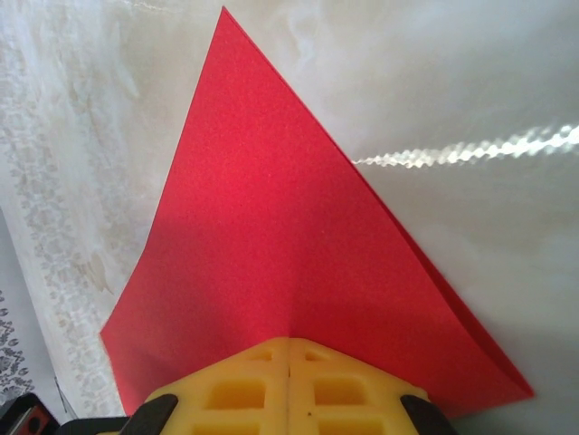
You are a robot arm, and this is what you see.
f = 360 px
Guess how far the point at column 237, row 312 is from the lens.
About 10.5 cm
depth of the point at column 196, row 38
About 9.2 cm
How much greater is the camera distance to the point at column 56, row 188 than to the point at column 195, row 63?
About 15.3 cm
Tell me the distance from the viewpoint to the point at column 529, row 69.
About 4.5 cm
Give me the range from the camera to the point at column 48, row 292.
About 41.3 cm
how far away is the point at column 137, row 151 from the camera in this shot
About 13.5 cm
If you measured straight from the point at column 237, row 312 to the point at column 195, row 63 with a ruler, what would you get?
About 7.0 cm
